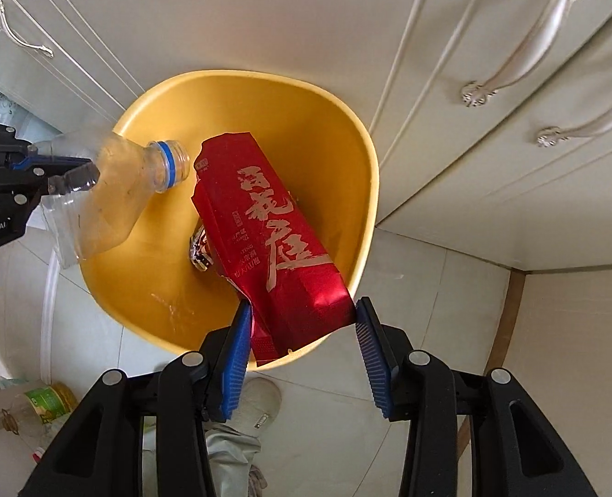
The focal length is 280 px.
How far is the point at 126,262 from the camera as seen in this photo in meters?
0.221

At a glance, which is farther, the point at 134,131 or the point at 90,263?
the point at 134,131

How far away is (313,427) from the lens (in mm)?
620

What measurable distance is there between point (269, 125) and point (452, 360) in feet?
2.264

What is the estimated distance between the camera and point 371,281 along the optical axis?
0.647 meters

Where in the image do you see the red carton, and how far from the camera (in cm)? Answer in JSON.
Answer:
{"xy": [272, 244], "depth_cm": 12.6}

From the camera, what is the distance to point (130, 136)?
19.2 cm

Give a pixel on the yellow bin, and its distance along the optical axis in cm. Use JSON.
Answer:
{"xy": [368, 189], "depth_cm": 17.8}

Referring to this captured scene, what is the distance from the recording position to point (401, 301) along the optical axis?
63.9 cm

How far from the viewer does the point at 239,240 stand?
12.8cm

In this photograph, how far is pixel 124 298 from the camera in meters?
0.188

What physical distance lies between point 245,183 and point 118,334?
30.93 inches

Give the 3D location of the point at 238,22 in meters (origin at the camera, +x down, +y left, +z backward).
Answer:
(-0.142, 0.044, -0.133)

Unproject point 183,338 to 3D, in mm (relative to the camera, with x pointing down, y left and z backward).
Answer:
(66, 88, -185)

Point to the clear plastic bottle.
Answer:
(125,189)

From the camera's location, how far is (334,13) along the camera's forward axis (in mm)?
112

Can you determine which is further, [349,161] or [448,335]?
[448,335]

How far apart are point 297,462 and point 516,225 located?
2.469 feet

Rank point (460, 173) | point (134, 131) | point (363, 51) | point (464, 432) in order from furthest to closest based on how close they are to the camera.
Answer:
1. point (464, 432)
2. point (460, 173)
3. point (134, 131)
4. point (363, 51)

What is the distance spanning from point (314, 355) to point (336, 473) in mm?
385
